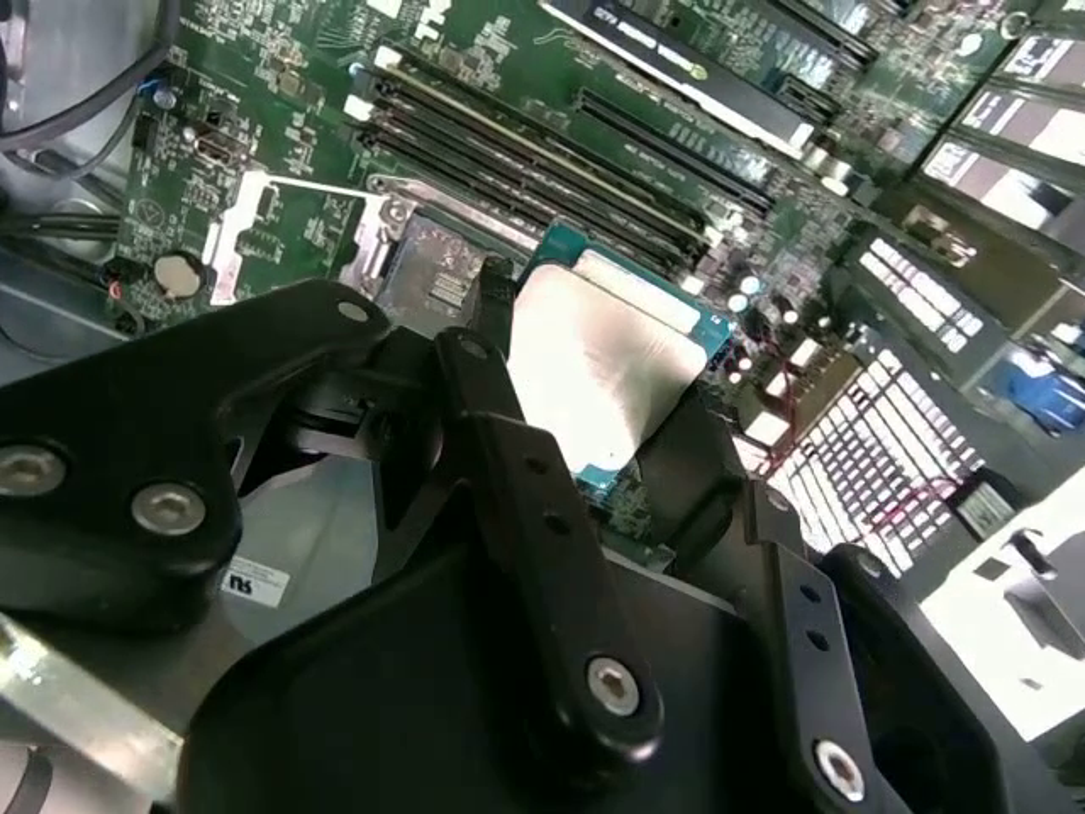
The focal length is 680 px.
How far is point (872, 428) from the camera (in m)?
0.258
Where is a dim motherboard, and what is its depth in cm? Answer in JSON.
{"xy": [243, 182], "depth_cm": 23.5}
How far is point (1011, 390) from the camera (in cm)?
19.0
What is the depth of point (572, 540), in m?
0.076
